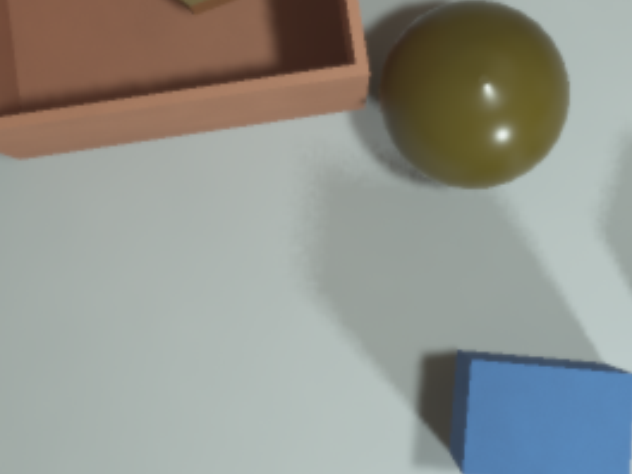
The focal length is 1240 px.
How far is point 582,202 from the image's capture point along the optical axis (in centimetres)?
46.6

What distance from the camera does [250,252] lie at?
0.469 m

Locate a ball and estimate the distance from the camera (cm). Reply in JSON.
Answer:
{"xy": [475, 94], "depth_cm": 40.2}

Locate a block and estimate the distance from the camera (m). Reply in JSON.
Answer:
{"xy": [542, 420], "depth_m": 0.414}

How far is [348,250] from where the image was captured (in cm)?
46.8

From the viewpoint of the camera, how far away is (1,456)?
0.469 m

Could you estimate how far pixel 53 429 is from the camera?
0.469m

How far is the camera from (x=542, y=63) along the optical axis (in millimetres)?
409

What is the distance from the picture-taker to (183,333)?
468mm

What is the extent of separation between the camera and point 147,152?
1.543 feet
